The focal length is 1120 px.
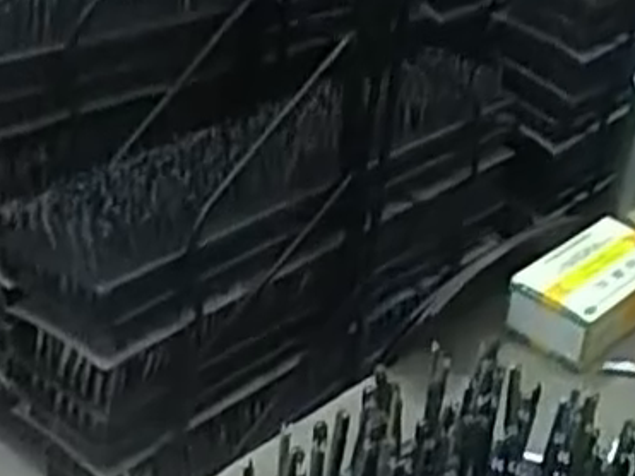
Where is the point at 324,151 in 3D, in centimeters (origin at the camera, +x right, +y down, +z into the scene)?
(0.7, -8.2, 106.5)

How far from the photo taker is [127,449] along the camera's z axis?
3.262 ft

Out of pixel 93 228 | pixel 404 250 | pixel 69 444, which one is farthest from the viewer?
pixel 404 250

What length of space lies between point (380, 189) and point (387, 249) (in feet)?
0.22

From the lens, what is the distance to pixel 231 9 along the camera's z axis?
3.588ft

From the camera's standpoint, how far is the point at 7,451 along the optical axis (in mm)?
1136

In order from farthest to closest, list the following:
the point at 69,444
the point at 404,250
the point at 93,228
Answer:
the point at 404,250 → the point at 69,444 → the point at 93,228

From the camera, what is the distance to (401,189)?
1125 mm

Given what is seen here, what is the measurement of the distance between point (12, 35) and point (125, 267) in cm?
23.0

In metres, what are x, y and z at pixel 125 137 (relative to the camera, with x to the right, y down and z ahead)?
(-0.178, -0.093, 1.069)

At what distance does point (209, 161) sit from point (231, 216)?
0.169 ft

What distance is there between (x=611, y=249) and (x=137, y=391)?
1.849 feet

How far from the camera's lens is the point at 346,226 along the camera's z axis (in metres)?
1.10

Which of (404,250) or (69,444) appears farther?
(404,250)

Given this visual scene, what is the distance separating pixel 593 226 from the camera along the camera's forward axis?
1.980 ft

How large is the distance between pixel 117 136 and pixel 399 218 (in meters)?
0.29

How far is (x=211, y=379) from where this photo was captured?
105.0 cm

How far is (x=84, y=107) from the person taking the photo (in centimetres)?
104.3

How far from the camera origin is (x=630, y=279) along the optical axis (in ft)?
1.86

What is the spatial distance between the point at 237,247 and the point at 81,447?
0.741 feet

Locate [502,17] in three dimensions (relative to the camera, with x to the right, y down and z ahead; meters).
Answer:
(0.215, -0.257, 1.299)

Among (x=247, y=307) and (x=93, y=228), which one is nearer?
(x=93, y=228)

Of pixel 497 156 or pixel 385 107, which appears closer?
pixel 385 107
